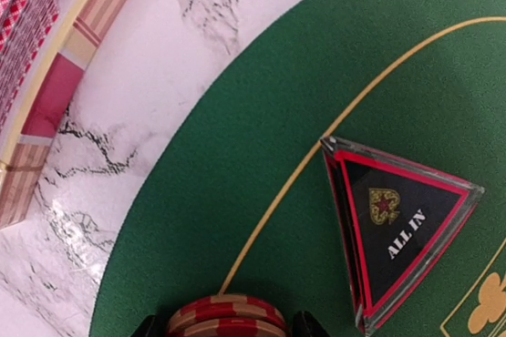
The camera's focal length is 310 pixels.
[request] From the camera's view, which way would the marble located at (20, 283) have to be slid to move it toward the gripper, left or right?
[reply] right
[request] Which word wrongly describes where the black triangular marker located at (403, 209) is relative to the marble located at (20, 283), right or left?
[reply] left
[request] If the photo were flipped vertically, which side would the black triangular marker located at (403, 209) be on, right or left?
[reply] right
